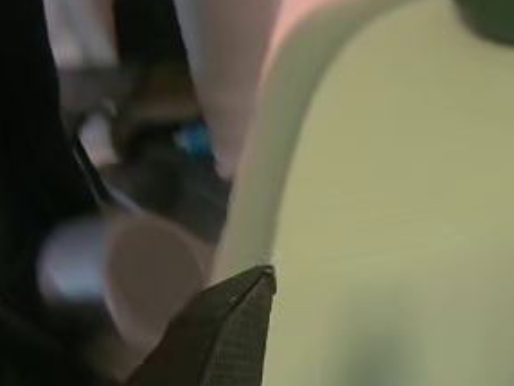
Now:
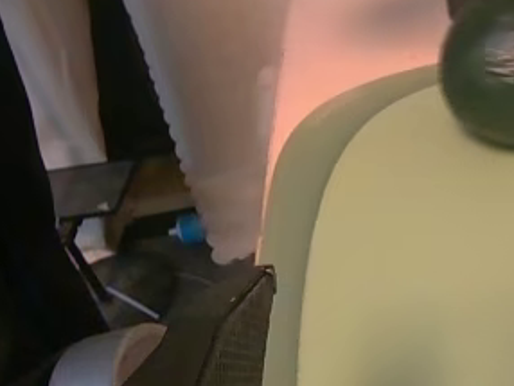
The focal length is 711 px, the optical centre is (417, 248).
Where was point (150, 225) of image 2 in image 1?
[157, 134]
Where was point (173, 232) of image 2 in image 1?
[180, 144]
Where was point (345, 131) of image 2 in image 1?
[347, 31]
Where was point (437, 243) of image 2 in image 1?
[423, 144]
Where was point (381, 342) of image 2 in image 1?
[357, 230]
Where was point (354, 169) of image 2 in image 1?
[351, 68]
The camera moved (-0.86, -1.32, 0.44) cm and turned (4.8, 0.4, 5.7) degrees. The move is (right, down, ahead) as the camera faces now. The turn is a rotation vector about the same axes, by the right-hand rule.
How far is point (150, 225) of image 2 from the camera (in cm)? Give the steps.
Same point in image 1: (157, 134)
Lens distortion: small
Corrected for the turn = (157, 134) rotated by (-4.8, -0.4, -5.7) degrees = (147, 220)
Disparity in y = 220 − 225 = -5 px, too small to triangulate
Depth ≈ 103.1 cm
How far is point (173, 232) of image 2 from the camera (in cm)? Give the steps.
Same point in image 1: (180, 144)
Lens distortion: small
Corrected for the turn = (180, 144) rotated by (-4.8, -0.4, -5.7) degrees = (170, 228)
Disparity in y = 228 − 232 = -4 px, too small to triangulate
Depth ≈ 104.7 cm
